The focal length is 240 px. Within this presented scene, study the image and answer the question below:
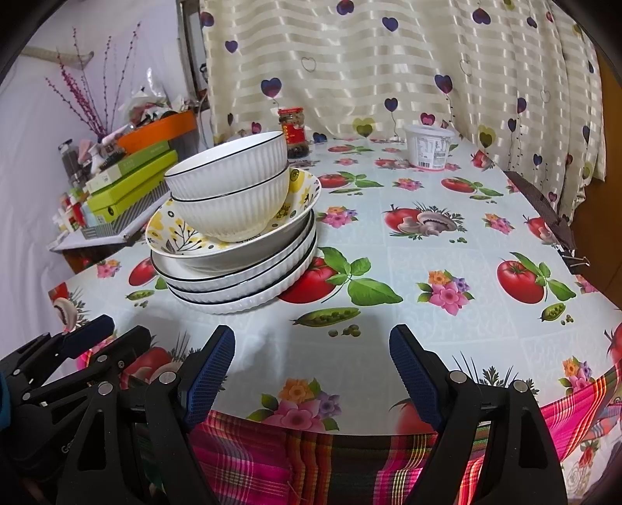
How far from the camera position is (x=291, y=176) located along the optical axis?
259mm

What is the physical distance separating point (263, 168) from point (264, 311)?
0.410 ft

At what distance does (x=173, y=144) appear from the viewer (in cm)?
61.5

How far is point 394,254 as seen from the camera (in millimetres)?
251

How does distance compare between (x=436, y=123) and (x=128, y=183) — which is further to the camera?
(x=436, y=123)

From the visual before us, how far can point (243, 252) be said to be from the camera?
16.7 centimetres

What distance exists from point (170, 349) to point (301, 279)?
0.15 metres

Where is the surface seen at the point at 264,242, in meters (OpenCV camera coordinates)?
(-0.033, -0.016, 0.171)

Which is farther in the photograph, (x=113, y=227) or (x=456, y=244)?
(x=113, y=227)

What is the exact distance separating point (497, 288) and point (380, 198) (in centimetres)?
22.3

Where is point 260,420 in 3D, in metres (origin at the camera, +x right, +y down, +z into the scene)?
(-0.033, 0.105, 0.133)

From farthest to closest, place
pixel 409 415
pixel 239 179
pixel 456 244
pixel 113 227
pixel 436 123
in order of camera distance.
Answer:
pixel 436 123
pixel 113 227
pixel 456 244
pixel 239 179
pixel 409 415

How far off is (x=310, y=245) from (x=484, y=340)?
0.599 feet

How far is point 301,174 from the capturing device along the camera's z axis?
9.79 inches

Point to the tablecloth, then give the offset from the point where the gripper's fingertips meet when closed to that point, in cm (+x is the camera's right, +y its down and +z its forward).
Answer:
(427,272), offset (11.9, -2.8, 9.5)

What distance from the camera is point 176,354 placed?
18.6cm

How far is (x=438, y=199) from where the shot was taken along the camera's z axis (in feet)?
1.10

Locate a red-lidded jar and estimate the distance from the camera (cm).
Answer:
(294, 131), 53.3 cm

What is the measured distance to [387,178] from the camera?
41.3cm

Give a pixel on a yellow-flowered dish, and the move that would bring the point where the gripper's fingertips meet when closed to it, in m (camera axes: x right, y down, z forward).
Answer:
[167,232], offset (-0.147, -0.068, 0.083)

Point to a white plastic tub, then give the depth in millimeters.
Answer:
(427,149), 406 millimeters
